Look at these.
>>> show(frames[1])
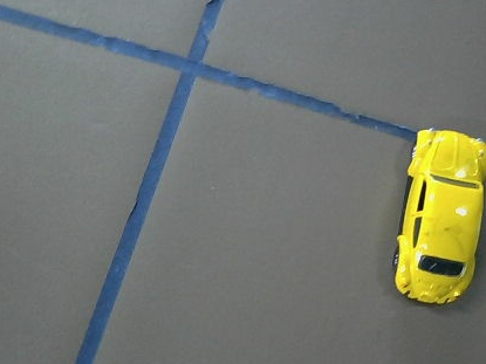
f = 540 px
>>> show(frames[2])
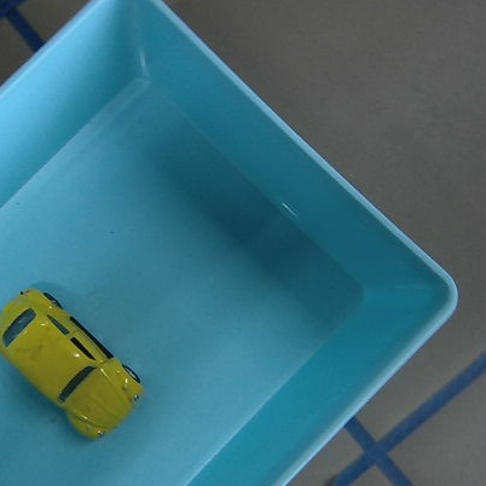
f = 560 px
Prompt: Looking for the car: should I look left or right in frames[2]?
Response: Left

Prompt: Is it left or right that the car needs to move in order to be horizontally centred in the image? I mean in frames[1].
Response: Left

